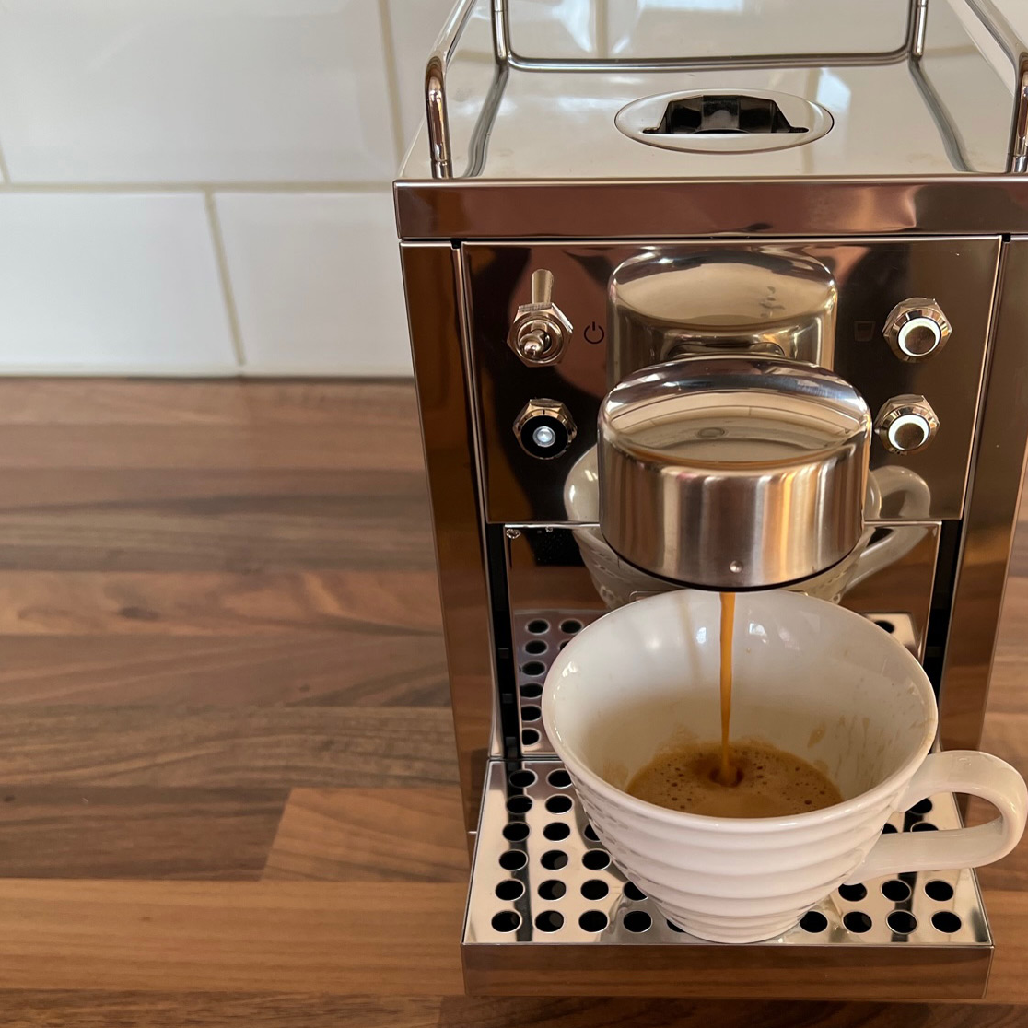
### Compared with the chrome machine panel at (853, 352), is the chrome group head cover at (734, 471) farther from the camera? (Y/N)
N

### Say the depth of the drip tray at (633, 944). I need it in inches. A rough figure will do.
approx. 17 inches

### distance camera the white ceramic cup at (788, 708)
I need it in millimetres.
approx. 455 millimetres

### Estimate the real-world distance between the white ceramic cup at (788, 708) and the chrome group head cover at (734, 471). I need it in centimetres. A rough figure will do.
approx. 13 centimetres

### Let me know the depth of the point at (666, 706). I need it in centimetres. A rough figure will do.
approx. 45 centimetres

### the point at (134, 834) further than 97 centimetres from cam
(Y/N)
N

